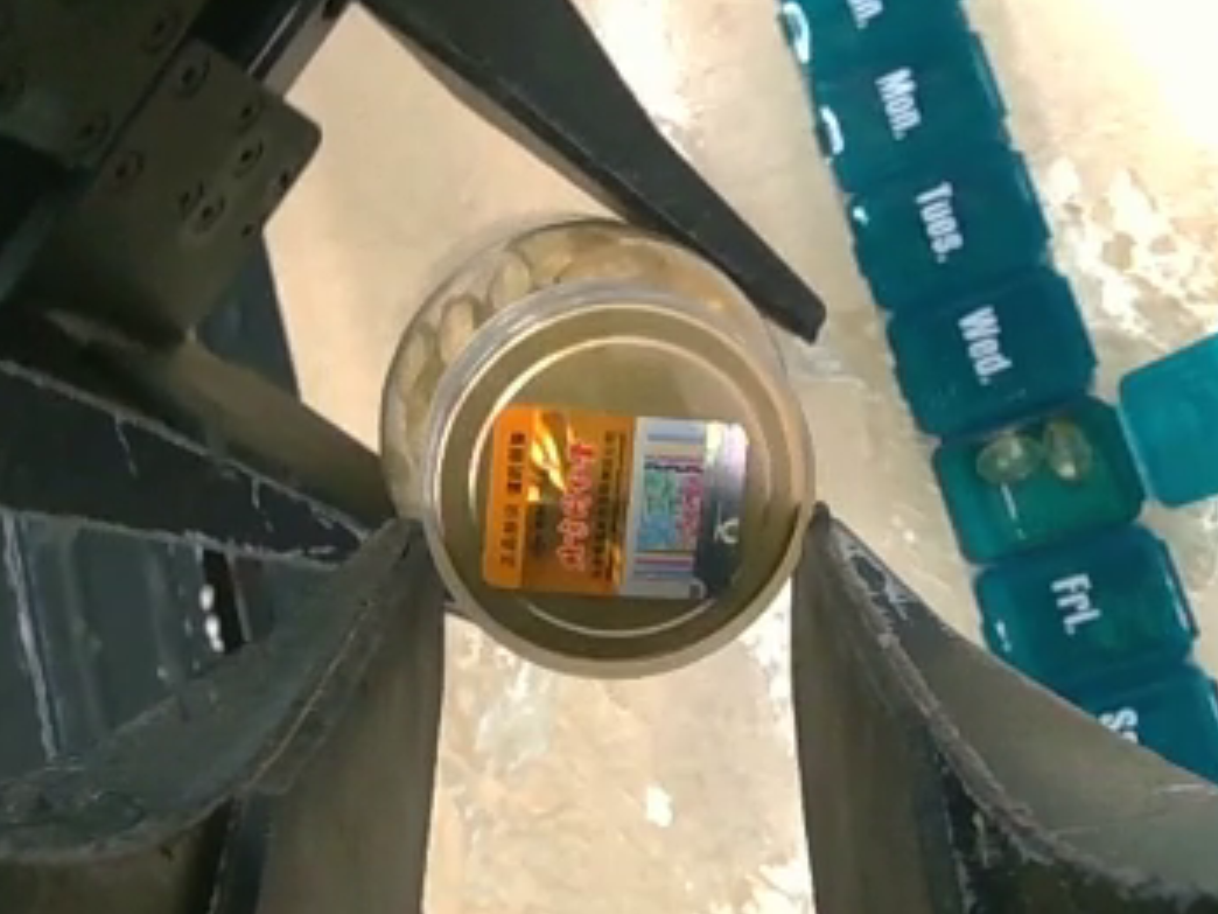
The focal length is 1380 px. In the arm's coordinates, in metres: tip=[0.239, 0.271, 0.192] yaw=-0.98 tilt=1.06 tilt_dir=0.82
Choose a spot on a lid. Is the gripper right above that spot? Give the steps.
Lid: at (1209, 411)
Spot straight below the gripper: (919, 564)
Gap right in the picture: about 0.062 m
Gap up in the picture: about 0.028 m
Picture right, in the arm's axes = (cos(yaw), sin(yaw)) = (cos(-0.98), sin(-0.98)) = (0.557, -0.830)
Picture up, in the arm's axes = (-sin(yaw), cos(yaw)) = (0.830, 0.557)
Move = gap right * picture right + gap up * picture up = 0.062 * (0.557, -0.830) + 0.028 * (0.830, 0.557) = (0.058, -0.036) m
Target = tip + move = (0.239, 0.271) + (0.058, -0.036) = (0.297, 0.235) m
Length of the move = sqrt(0.058^2 + (-0.036)^2) = 0.068 m
Lined up (within 0.02 m)? 0.068 >= 0.02, so no
